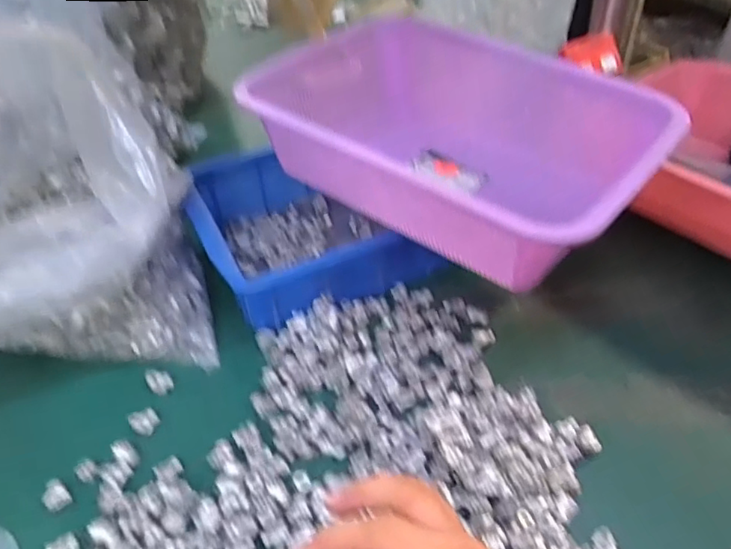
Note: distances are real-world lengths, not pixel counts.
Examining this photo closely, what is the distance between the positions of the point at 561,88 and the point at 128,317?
397 millimetres

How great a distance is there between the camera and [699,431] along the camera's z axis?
0.401 meters

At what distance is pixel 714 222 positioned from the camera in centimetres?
48.9

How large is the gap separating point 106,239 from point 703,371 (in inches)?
17.13

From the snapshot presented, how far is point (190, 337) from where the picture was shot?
46.4 cm

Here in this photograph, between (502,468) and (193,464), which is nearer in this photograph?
(502,468)

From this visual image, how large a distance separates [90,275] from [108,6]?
0.427m

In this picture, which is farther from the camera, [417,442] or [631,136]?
[631,136]

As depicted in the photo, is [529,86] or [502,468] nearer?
[502,468]

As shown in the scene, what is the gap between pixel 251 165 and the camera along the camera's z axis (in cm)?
56.1

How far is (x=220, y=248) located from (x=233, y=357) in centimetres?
8.8

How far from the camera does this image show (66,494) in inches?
15.00

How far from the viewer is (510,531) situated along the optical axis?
343 millimetres

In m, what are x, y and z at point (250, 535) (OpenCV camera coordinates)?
(-0.070, 0.157, 0.351)

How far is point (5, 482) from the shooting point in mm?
393

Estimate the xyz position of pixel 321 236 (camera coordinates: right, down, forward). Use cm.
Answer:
(-4.2, -3.6, 55.2)

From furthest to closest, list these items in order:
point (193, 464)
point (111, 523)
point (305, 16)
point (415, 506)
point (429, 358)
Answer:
point (305, 16)
point (429, 358)
point (193, 464)
point (111, 523)
point (415, 506)

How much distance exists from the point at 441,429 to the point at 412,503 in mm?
109

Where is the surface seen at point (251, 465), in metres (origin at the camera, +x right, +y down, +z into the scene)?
(-0.075, 0.126, 0.385)

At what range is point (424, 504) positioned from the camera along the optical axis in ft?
0.885

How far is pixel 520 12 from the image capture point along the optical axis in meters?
0.626

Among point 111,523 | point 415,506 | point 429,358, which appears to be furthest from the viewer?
point 429,358

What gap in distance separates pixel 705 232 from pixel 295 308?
36.0 centimetres
